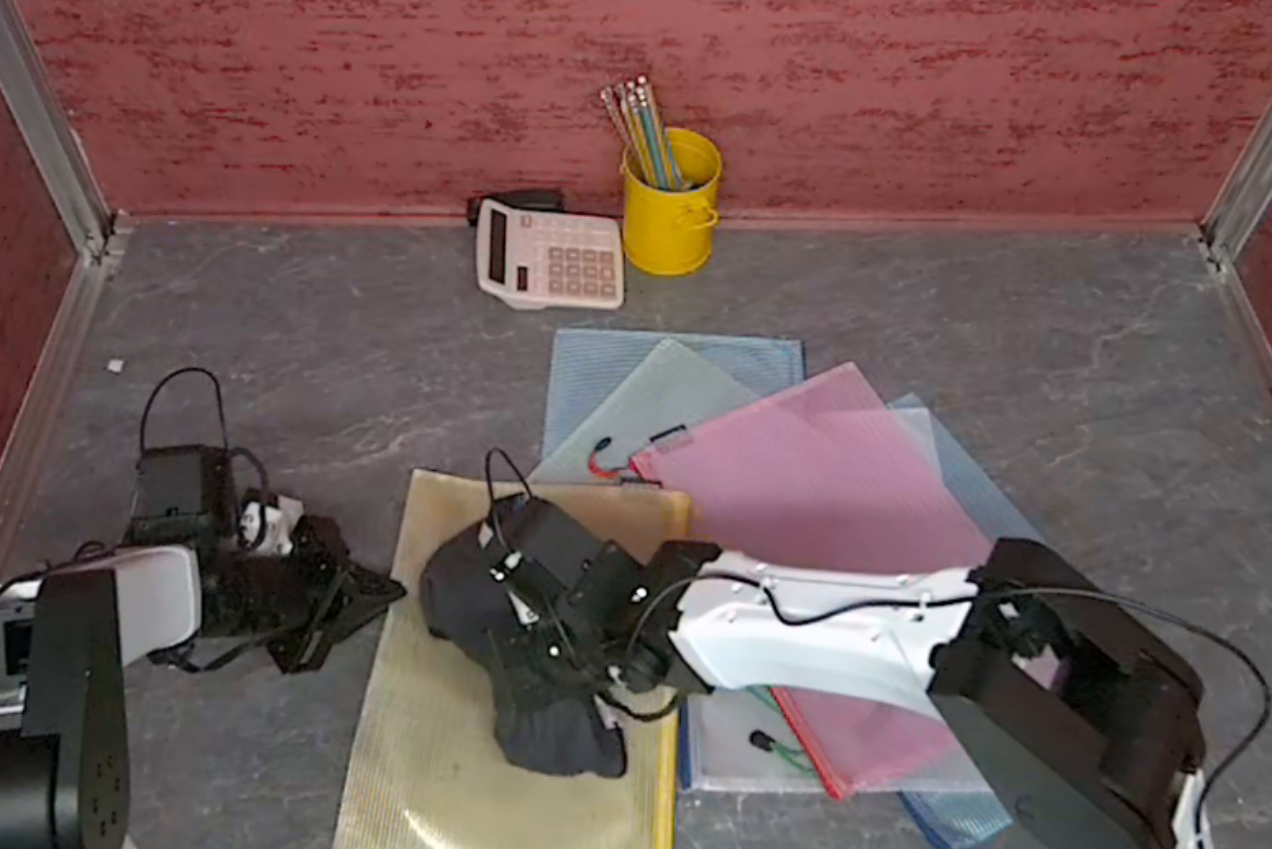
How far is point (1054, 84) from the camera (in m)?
1.123
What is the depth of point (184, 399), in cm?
109.3
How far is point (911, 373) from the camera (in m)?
1.118
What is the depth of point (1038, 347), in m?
1.139
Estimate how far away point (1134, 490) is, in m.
1.043
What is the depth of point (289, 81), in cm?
112.0
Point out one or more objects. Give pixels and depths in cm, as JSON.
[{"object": "pink desk calculator", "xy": [537, 252], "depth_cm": 117.7}, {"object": "coloured pencils bundle", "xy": [631, 102], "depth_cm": 109.7}, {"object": "yellow pen cup", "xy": [667, 235], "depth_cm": 115.9}]
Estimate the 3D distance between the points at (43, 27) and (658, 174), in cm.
57.9
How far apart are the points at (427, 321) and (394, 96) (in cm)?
21.7
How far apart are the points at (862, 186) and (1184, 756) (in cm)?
75.7
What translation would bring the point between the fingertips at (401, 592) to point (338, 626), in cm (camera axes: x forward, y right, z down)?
-7.6, -3.2, 0.9
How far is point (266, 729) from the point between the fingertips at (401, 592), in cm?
14.1
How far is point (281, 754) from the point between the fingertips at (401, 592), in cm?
14.6
